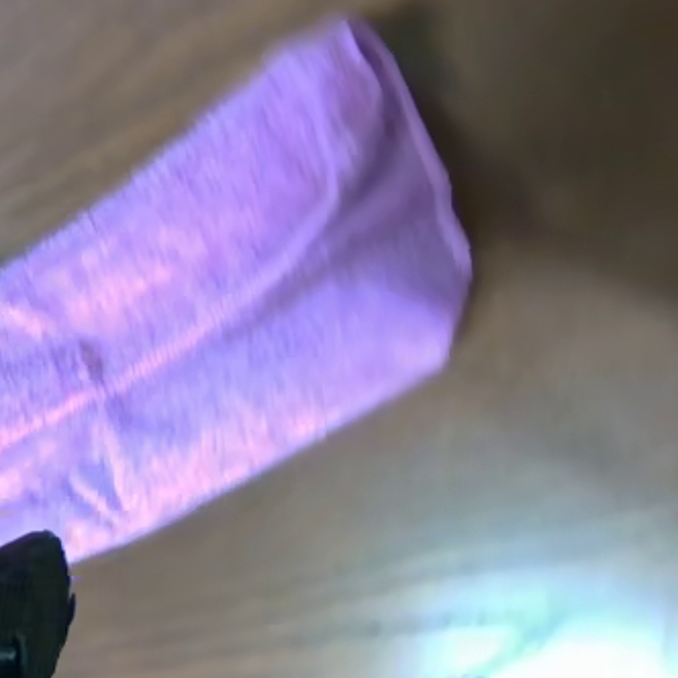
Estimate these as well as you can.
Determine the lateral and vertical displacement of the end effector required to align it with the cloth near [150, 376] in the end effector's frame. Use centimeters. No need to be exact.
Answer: It's 8 cm to the left and 3 cm down.
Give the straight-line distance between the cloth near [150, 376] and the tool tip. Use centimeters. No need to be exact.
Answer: About 15 cm from the cloth.
